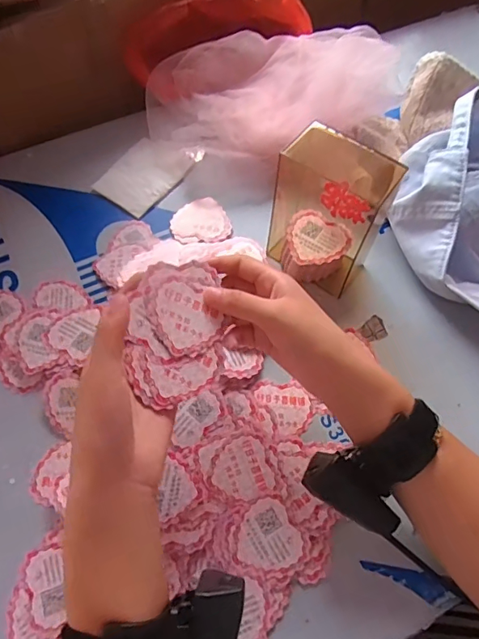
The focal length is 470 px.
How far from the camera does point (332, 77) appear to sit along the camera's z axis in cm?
49.7

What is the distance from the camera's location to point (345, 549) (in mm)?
369

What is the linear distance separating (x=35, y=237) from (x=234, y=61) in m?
0.316

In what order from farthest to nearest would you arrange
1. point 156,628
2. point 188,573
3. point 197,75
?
1. point 197,75
2. point 188,573
3. point 156,628

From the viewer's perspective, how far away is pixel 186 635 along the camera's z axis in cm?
27.8

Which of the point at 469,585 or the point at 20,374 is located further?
the point at 20,374

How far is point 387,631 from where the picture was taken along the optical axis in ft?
1.151

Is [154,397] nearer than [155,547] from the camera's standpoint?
No

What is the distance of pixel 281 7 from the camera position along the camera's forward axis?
1.852ft

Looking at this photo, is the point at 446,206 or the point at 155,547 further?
the point at 446,206

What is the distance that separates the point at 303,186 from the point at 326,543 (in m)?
0.330

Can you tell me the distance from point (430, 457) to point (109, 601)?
22.0 centimetres

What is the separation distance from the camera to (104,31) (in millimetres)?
523

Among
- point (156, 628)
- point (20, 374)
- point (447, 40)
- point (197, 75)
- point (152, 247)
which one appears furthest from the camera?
point (447, 40)

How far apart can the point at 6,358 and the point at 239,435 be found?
22.2 cm

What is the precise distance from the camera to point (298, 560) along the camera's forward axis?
14.22 inches

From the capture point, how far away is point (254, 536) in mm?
363

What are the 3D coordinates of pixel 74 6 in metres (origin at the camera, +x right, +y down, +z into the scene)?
(-0.174, -0.332, 0.497)

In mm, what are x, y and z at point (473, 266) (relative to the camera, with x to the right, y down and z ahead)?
(240, -54, 479)

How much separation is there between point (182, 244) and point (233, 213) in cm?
7.7

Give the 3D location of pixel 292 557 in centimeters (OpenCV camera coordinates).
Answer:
(4.1, 18.4, 36.1)

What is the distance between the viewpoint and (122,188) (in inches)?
20.58

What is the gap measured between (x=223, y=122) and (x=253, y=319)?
0.961 feet
